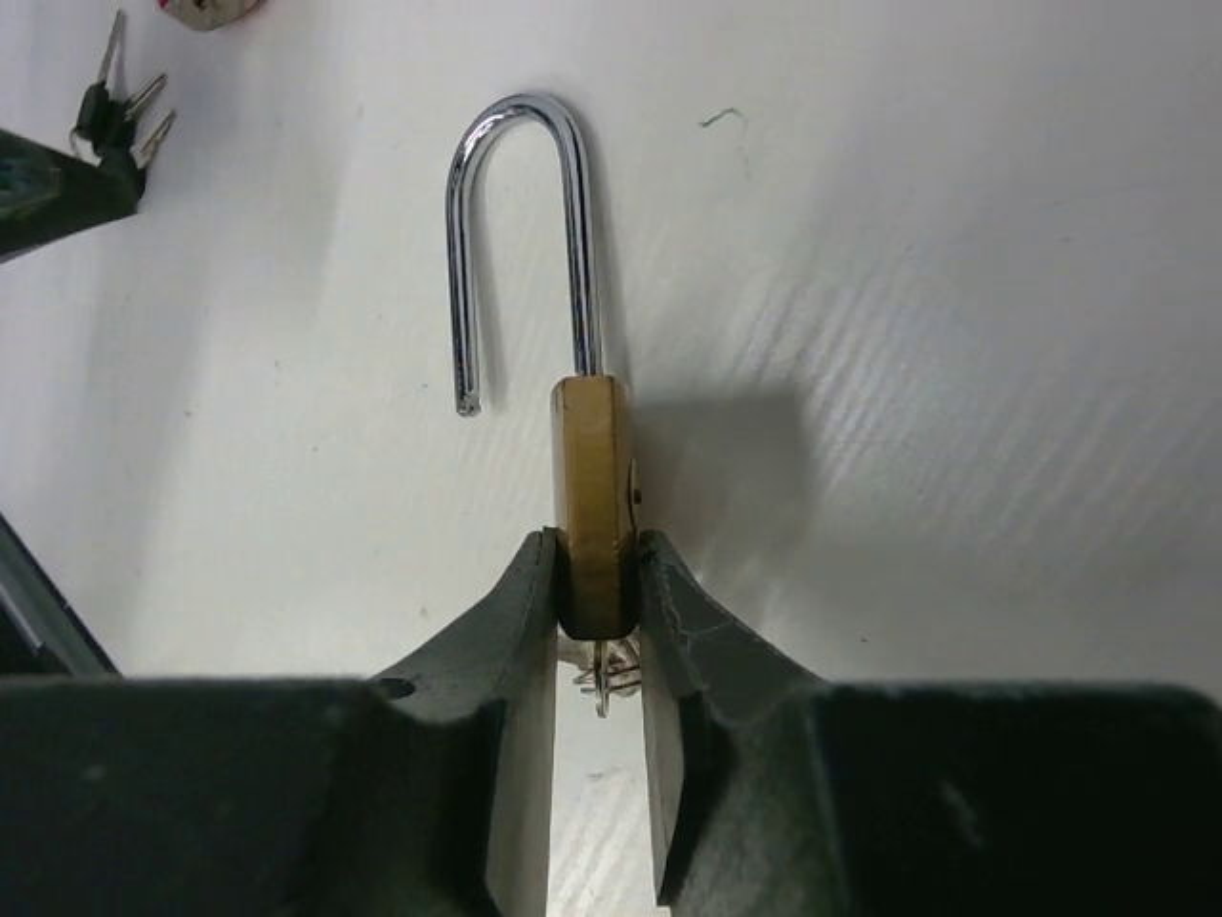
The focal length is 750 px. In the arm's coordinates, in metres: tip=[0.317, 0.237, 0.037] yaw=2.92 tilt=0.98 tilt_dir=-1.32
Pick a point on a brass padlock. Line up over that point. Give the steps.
Brass padlock: pixel (592, 428)
Where the gripper would land: (673, 527)
Gap right in the image ≈ 0.011 m, ignoring height (the point only appears left of the landing spot because of the viewpoint)
Gap up in the image ≈ 0.024 m
Image right, in the arm's axes = (cos(yaw), sin(yaw)) = (cos(2.92), sin(2.92)) = (-0.976, 0.220)
Image up, in the arm's axes = (-sin(yaw), cos(yaw)) = (-0.220, -0.976)
Move = gap right × image right + gap up × image up = 0.011 × (-0.976, 0.220) + 0.024 × (-0.220, -0.976) = (-0.016, -0.021) m
Goal = tip + move = (0.317, 0.237) + (-0.016, -0.021) = (0.301, 0.216) m
Distance to move = √((-0.016)² + (-0.021)²) = 0.026 m
Lined up already (within 0.02 m)? 0.026 ≥ 0.02, so no
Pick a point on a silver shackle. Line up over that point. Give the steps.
Silver shackle: pixel (510, 109)
Where the gripper would land: (673, 527)
Gap right in the image ≈ -0.046 m
Gap up in the image ≈ 0.104 m
Image right, in the arm's axes = (cos(yaw), sin(yaw)) = (cos(2.92), sin(2.92)) = (-0.976, 0.220)
Image up, in the arm's axes = (-sin(yaw), cos(yaw)) = (-0.220, -0.976)
Move = gap right × image right + gap up × image up = -0.046 × (-0.976, 0.220) + 0.104 × (-0.220, -0.976) = (0.022, -0.112) m
Goal = tip + move = (0.317, 0.237) + (0.022, -0.112) = (0.339, 0.125) m
Distance to move = √(0.022² + (-0.112)²) = 0.114 m
Lined up already (within 0.02 m)? 0.114 ≥ 0.02, so no
